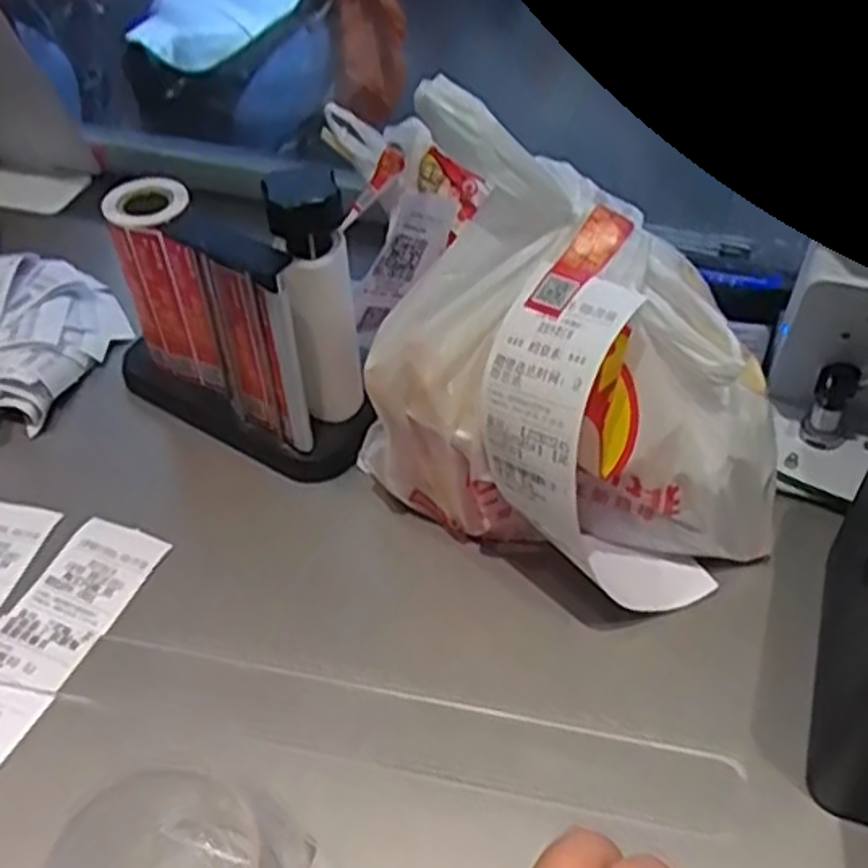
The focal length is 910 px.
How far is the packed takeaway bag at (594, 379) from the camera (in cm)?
44.8
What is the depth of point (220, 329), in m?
0.500
